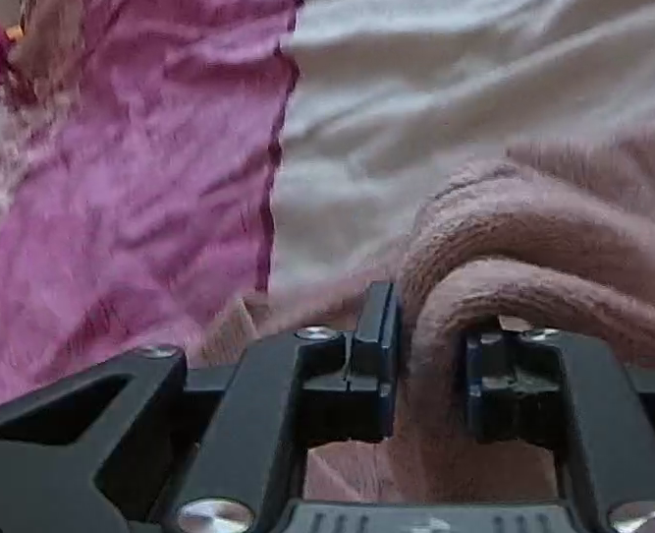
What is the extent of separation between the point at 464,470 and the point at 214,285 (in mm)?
311

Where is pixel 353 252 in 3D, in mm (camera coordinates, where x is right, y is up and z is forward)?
(13, 7, 363)

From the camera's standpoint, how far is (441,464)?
0.127 m

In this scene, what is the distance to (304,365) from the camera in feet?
0.320

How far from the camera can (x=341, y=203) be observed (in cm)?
39.1

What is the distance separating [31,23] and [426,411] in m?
1.289

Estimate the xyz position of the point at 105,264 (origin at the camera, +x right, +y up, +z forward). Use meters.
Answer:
(-0.167, -0.003, 0.535)

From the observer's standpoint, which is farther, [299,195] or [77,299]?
[77,299]

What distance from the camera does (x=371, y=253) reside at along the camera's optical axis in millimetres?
351

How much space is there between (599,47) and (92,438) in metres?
0.317

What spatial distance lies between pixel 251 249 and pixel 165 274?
78 mm

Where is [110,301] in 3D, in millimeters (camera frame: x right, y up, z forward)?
(-148, -27, 487)

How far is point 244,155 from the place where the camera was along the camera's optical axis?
0.502 metres

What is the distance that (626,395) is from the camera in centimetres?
8.0

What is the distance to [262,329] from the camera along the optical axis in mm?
352

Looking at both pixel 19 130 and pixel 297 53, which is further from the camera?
pixel 19 130

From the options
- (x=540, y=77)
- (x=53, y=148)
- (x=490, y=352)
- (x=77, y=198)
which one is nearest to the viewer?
(x=490, y=352)

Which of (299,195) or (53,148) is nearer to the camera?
(299,195)

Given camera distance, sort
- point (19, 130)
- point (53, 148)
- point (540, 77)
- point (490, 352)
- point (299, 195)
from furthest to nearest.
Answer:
1. point (19, 130)
2. point (53, 148)
3. point (299, 195)
4. point (540, 77)
5. point (490, 352)

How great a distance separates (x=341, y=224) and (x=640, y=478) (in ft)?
1.055

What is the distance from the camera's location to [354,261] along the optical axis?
0.357 meters

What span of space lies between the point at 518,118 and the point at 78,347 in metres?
0.323

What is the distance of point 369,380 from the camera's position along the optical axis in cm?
10.0
